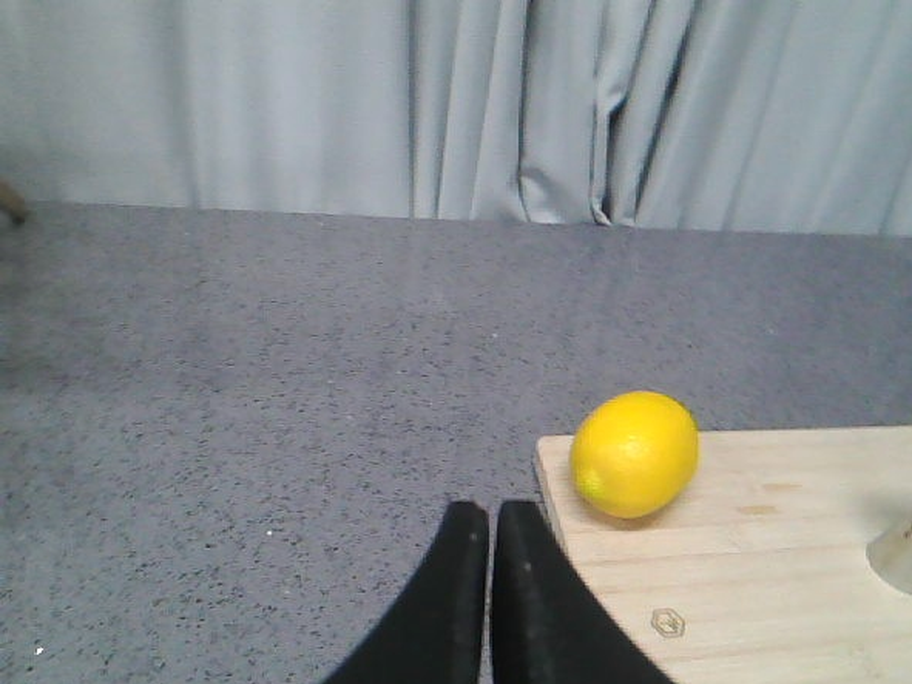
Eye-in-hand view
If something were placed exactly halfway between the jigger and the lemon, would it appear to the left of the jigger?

yes

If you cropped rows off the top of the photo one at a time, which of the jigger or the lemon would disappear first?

the lemon

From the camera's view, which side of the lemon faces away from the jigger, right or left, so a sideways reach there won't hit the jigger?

left

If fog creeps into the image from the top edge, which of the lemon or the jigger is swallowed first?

the lemon

